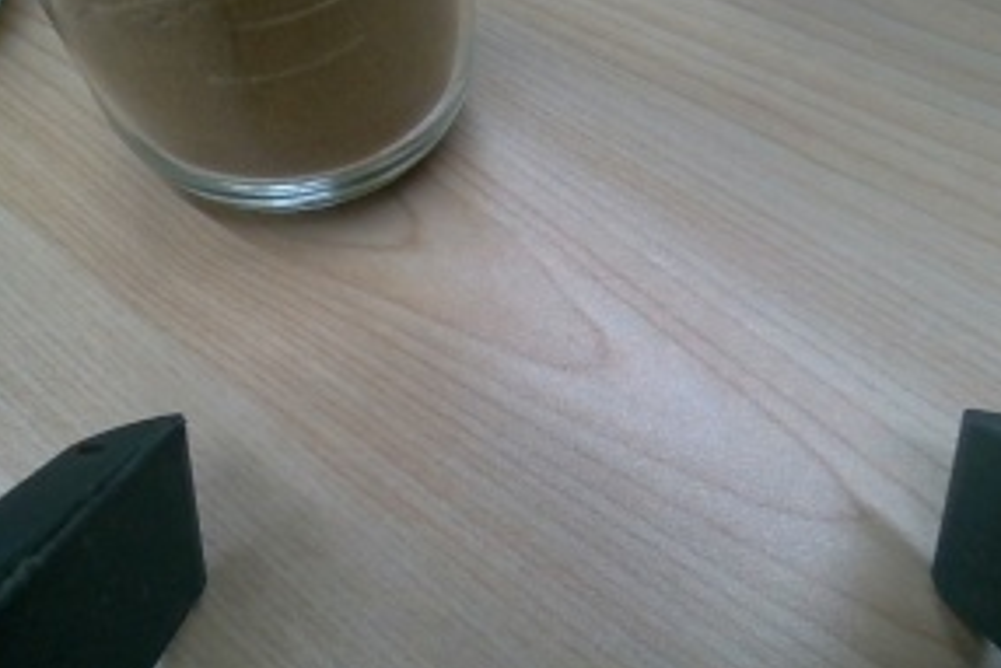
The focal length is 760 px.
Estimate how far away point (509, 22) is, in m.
0.132
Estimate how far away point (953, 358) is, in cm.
9.9
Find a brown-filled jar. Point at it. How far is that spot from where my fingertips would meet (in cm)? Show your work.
Where the fingertips would meet: at (552, 428), depth: about 11.2 cm
Brown-filled jar: at (278, 71), depth: about 8.6 cm
Forward = object depth - fingertip depth = 8.6 - 11.2 = -2.6 cm
Right of the fingertips: about -3.3 cm
Down from the fingertips: about -4.2 cm
Total distance = sqrt(forward^2 + right^2 + down^2) = sqrt((-2.6)^2 + (-3.3)^2 + (-4.2)^2) = 5.9 cm
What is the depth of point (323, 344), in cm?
10.0
